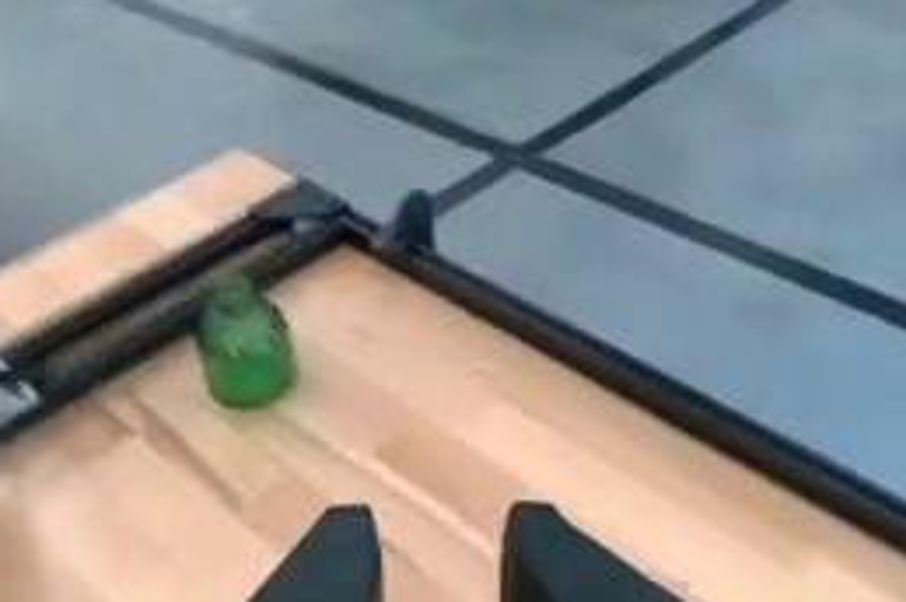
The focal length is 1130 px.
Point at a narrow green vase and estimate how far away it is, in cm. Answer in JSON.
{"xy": [250, 355], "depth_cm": 75.8}
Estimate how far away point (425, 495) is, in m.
0.699
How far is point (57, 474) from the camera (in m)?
0.753
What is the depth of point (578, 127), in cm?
275.1
